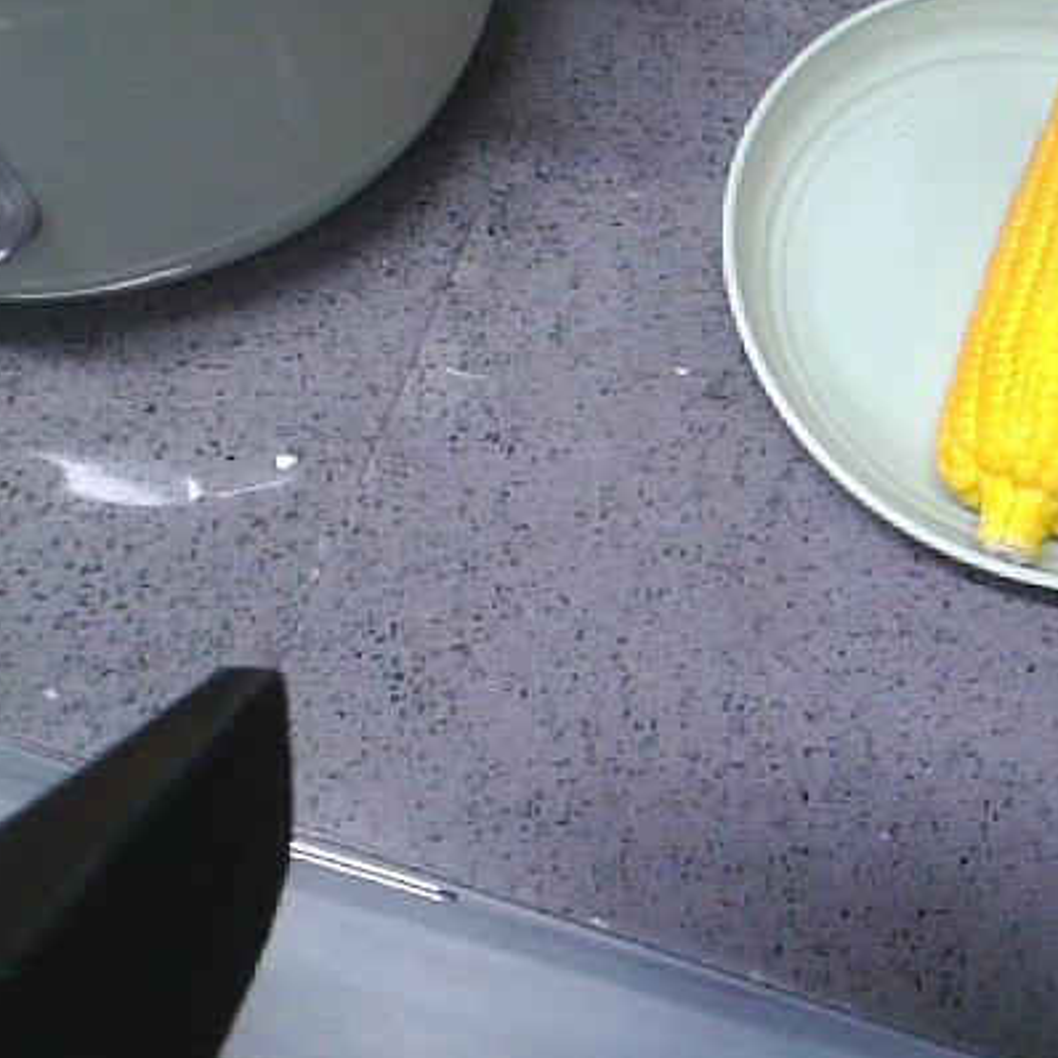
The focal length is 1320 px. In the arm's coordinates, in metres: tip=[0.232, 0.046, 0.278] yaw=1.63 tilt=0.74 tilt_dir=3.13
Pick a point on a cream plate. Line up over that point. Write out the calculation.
Cream plate: pixel (881, 155)
Going straight down, the gripper lands at: (620, 880)
Offset right in the image ≈ 0.071 m
Offset up in the image ≈ 0.209 m
Image right, in the arm's axes = (cos(yaw), sin(yaw)) = (cos(1.63), sin(1.63)) = (-0.059, 0.998)
Image up, in the arm's axes = (-sin(yaw), cos(yaw)) = (-0.998, -0.059)
Move = offset right × image right + offset up × image up = 0.071 × (-0.059, 0.998) + 0.209 × (-0.998, -0.059) = (-0.213, 0.059) m
New position = tip + move = (0.232, 0.046) + (-0.213, 0.059) = (0.019, 0.105) m
Length of the move = √((-0.213)² + 0.059²) = 0.221 m
Lined up already (within 0.02 m)? 0.221 ≥ 0.02, so no
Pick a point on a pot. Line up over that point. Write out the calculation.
Pot: pixel (112, 102)
Going straight down, the gripper lands at: (620, 880)
Offset right in the image ≈ -0.114 m
Offset up in the image ≈ 0.149 m
Image right, in the arm's axes = (cos(yaw), sin(yaw)) = (cos(1.63), sin(1.63)) = (-0.059, 0.998)
Image up, in the arm's axes = (-sin(yaw), cos(yaw)) = (-0.998, -0.059)
Move = offset right × image right + offset up × image up = -0.114 × (-0.059, 0.998) + 0.149 × (-0.998, -0.059) = (-0.142, -0.123) m
New position = tip + move = (0.232, 0.046) + (-0.142, -0.123) = (0.090, -0.077) m
Length of the move = √((-0.142)² + (-0.123)²) = 0.188 m
Lined up already (within 0.02 m)? 0.188 ≥ 0.02, so no
